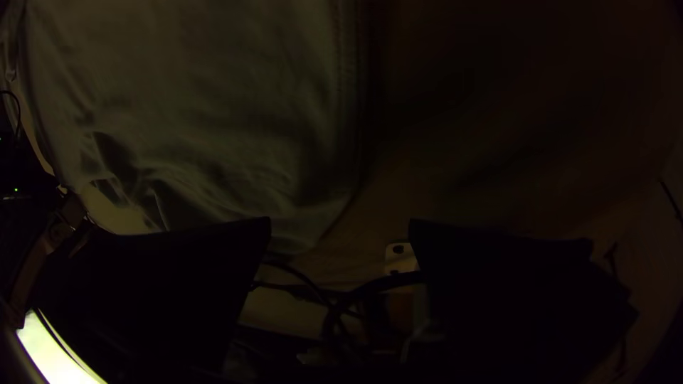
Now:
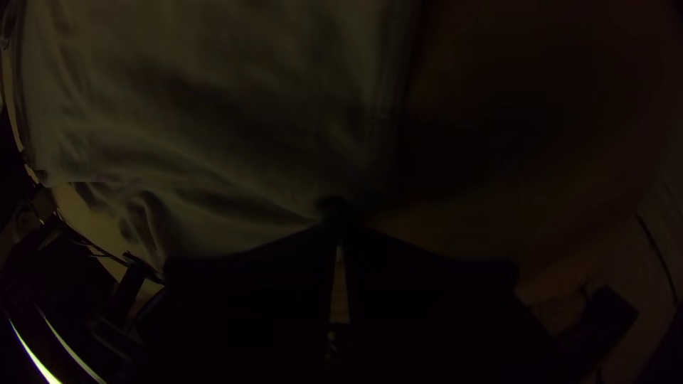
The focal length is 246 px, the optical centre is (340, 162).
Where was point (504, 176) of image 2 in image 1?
[501, 132]
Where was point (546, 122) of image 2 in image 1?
[540, 72]
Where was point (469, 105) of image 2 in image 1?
[444, 58]
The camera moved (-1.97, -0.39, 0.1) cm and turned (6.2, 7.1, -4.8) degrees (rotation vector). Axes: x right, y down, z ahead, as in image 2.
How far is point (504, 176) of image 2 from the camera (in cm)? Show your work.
Same point in image 1: (501, 132)
Lens distortion: too large to triangulate
Depth by eye ≈ 10.0 cm
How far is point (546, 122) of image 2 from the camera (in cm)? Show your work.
Same point in image 1: (540, 72)
Lens distortion: too large to triangulate
Depth by eye ≈ 8.2 cm
